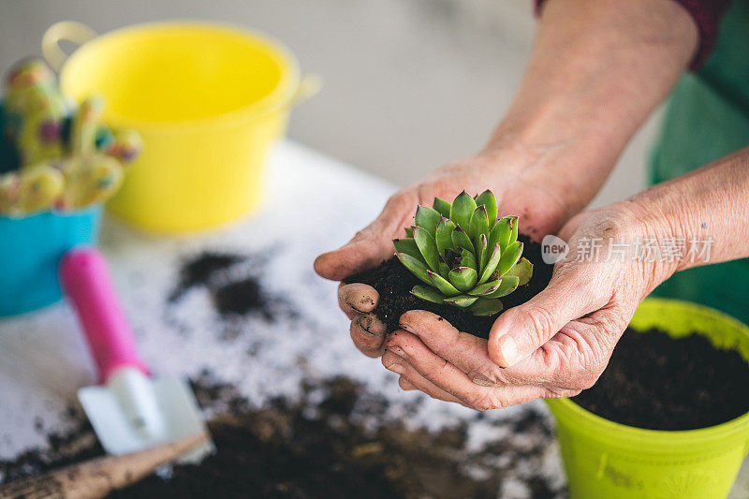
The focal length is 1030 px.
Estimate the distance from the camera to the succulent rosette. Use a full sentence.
In camera coordinates, the succulent rosette has a depth of 51.7cm.
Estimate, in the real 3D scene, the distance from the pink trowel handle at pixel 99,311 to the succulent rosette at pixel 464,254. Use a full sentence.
In the real scene, the pink trowel handle at pixel 99,311 and the succulent rosette at pixel 464,254 are separated by 27.9cm, point to point.
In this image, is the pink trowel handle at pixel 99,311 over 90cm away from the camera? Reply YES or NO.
NO
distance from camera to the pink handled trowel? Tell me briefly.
The pink handled trowel sits 65.0cm from the camera.
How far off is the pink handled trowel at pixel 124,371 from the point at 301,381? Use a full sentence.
The 3D distance between the point at 301,381 and the pink handled trowel at pixel 124,371 comes to 11.5cm.
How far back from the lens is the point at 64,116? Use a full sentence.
In this image, the depth of the point at 64,116 is roughly 70.5cm.
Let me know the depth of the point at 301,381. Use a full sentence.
The range from the camera to the point at 301,381 is 68.3cm.
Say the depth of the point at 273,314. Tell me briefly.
The point at 273,314 is at a depth of 73.4cm.
